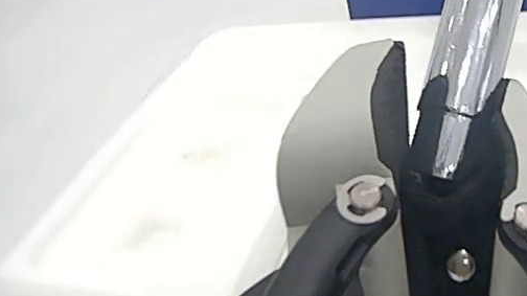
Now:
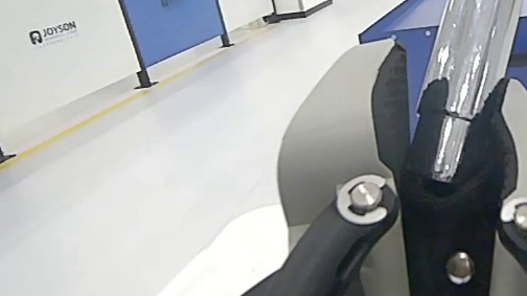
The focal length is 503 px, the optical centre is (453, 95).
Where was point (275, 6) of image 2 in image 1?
out of view
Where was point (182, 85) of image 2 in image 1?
out of view
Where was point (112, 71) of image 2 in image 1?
out of view
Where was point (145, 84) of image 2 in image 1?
out of view
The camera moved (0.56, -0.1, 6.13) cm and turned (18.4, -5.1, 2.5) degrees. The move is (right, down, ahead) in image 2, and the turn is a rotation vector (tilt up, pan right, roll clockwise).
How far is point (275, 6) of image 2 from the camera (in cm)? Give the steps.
In image 1: out of view, so can't triangulate
Estimated depth ≈ 644.4 cm
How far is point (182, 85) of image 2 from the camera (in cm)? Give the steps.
In image 1: out of view, so can't triangulate
Estimated depth ≈ 404.2 cm
